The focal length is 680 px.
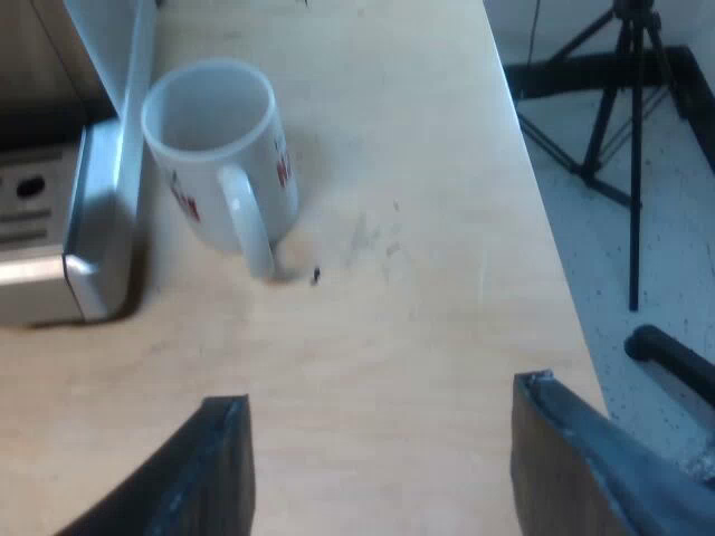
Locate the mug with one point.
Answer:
(212, 145)

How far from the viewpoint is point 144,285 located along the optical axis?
18.37 inches

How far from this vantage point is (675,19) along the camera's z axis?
146.3 cm

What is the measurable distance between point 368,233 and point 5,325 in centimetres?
24.9

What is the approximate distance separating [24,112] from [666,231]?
1.22m

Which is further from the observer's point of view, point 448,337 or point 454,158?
point 454,158

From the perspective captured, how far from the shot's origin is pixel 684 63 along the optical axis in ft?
4.99

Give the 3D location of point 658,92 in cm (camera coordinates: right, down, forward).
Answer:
(65.2, -42.3, 154.3)

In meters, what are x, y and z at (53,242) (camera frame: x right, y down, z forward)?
(-0.190, -0.023, 0.415)

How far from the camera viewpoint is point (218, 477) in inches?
3.84

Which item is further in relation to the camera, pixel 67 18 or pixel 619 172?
pixel 619 172

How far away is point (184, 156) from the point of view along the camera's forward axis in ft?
1.30

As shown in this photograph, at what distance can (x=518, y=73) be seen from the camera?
4.952ft

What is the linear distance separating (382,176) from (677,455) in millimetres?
874

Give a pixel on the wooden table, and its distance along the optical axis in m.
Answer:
[425, 257], 0.464 m

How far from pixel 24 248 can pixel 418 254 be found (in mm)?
247

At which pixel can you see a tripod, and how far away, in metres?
(637, 134), 1.241 metres

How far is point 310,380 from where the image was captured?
0.42 meters

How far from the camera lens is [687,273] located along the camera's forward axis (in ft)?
4.30

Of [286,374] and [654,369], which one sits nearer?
[286,374]
